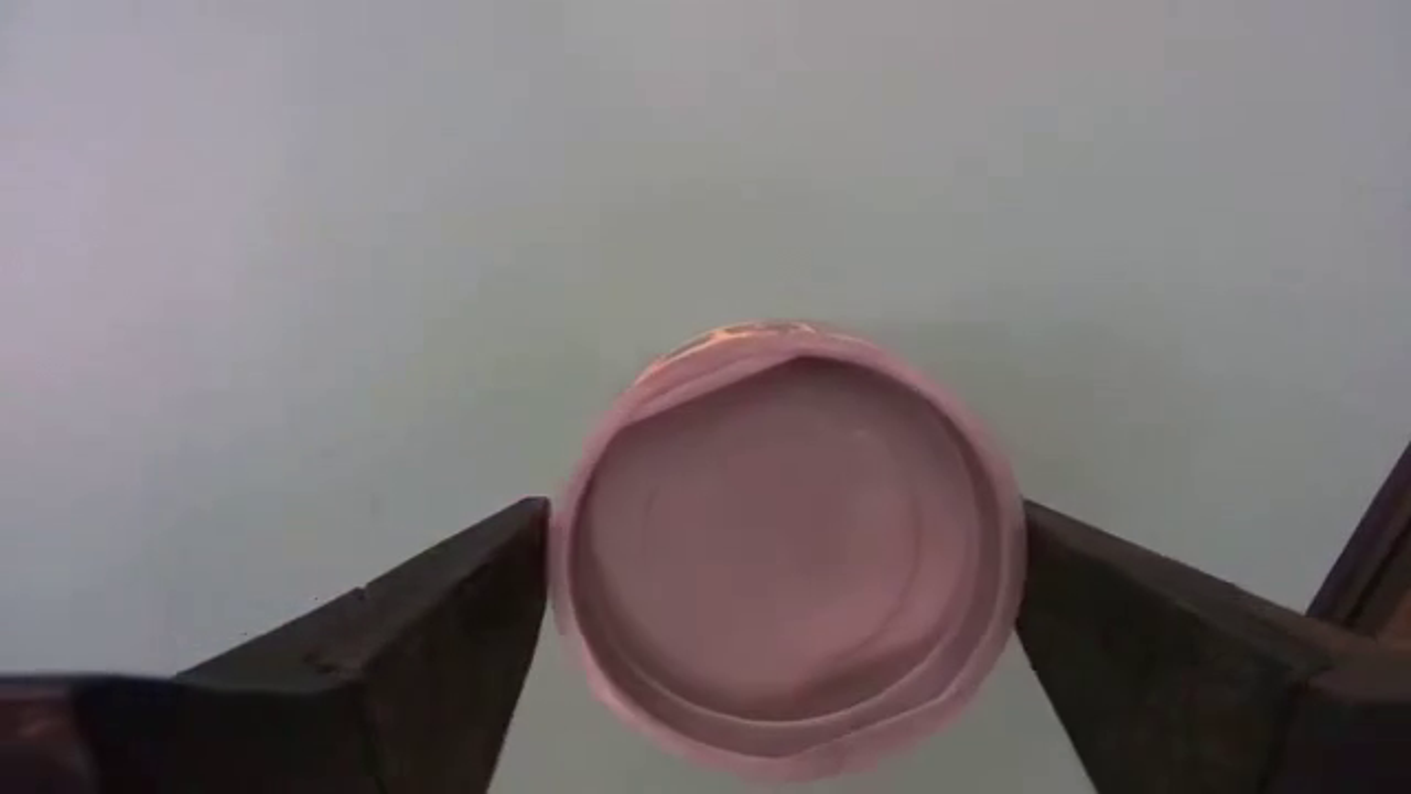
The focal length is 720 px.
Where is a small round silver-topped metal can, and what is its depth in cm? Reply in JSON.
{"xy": [788, 550], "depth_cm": 11.5}
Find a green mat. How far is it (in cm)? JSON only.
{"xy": [331, 263], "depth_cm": 11.9}
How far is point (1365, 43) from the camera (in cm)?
12.1
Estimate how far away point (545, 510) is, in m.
0.104
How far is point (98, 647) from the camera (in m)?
0.129
